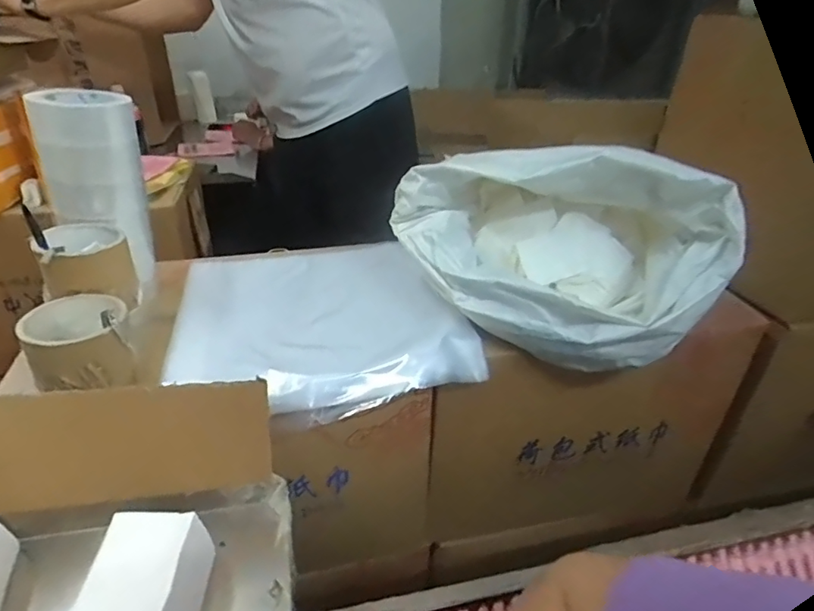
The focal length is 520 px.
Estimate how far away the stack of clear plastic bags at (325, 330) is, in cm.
75.0
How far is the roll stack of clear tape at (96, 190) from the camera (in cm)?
71.1
